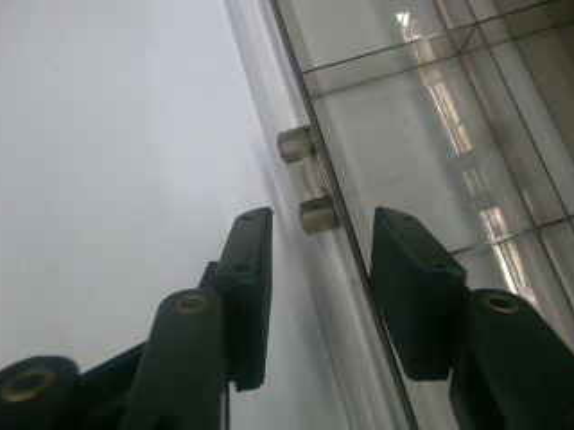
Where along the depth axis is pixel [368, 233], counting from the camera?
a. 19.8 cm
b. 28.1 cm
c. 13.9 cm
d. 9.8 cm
c
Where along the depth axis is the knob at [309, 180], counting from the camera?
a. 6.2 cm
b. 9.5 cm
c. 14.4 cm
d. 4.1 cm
c
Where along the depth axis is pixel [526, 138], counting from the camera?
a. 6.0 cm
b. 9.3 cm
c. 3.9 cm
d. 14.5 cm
d
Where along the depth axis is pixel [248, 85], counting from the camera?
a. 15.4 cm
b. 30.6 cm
a
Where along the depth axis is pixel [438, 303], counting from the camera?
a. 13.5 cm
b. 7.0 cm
b
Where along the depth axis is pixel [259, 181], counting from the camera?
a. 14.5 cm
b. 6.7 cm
a
